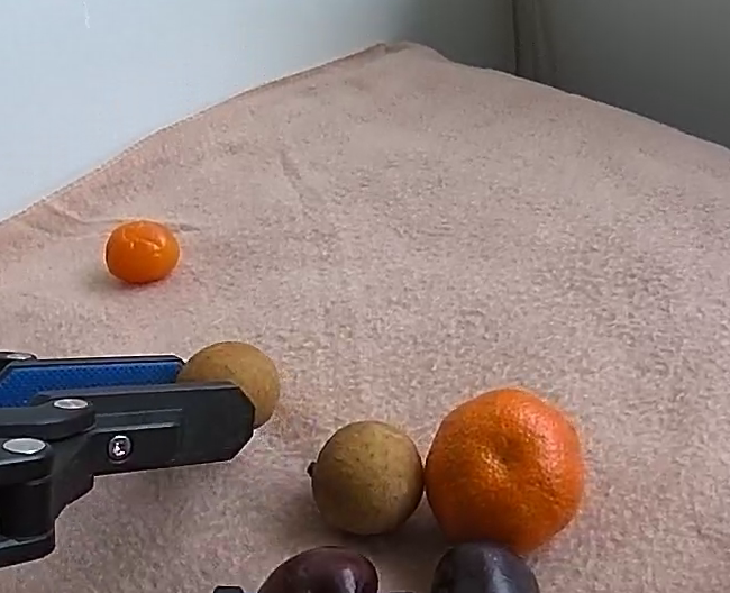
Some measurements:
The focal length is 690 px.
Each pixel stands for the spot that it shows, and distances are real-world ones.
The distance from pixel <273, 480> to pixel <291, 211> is 13.6 centimeters.
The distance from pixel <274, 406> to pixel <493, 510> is 6.9 centimeters.
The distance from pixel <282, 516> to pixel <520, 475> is 6.2 centimeters.
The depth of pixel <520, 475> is 13.8 centimeters.
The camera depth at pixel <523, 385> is 19.2 centimeters.
